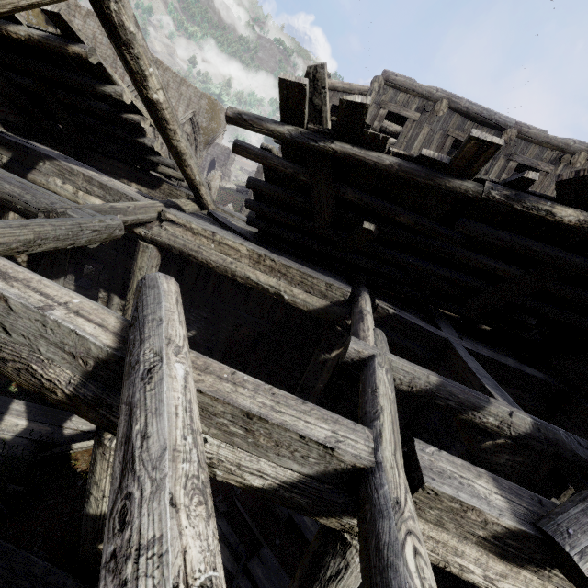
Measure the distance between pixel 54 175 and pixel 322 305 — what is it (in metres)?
6.52

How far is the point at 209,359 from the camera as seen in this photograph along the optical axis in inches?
105

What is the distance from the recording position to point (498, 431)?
151 inches

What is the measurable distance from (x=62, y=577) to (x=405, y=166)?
632 centimetres

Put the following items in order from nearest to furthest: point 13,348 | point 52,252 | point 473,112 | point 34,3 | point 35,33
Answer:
point 13,348 → point 34,3 → point 35,33 → point 52,252 → point 473,112

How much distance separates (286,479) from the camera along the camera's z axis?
245 cm

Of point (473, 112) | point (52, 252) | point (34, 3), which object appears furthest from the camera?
point (473, 112)

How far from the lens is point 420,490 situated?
237 cm

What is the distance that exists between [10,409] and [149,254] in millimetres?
4228

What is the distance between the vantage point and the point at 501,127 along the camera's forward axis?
925 centimetres

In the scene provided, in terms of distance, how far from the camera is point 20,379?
2.58 meters

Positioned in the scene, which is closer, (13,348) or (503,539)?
(503,539)

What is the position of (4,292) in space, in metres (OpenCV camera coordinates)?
(-2.40, -0.01, 2.43)

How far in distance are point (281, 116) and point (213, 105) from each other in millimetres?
19824

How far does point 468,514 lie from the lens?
233 cm

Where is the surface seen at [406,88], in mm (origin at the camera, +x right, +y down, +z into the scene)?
(3586, -6542, 9367)

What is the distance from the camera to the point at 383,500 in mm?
2029

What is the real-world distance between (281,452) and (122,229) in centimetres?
439

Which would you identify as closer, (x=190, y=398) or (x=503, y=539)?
(x=190, y=398)

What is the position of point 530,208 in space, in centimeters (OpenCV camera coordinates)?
(300, -109, 372)

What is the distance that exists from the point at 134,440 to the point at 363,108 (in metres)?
3.99

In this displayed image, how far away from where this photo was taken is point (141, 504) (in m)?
1.19

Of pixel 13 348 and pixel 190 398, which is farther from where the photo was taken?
pixel 13 348
